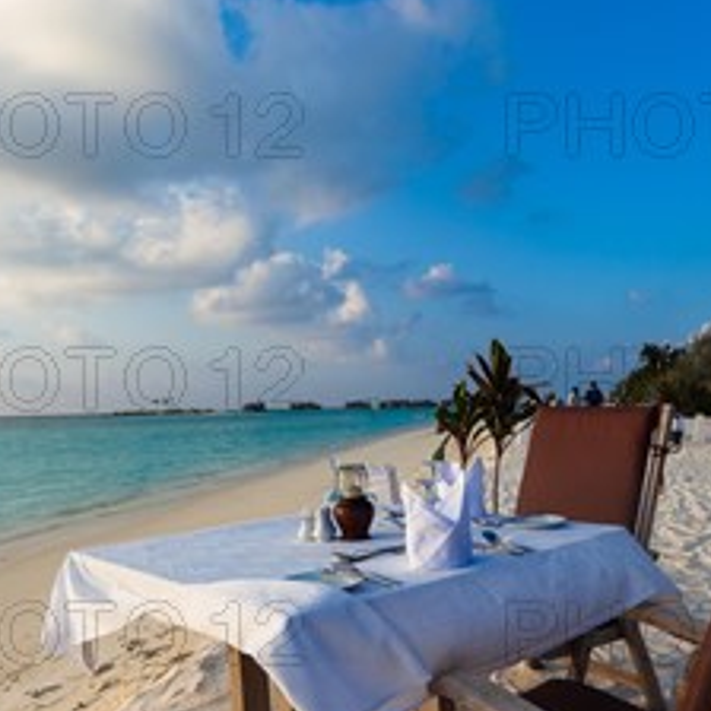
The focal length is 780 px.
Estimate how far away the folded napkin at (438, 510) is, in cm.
207.6
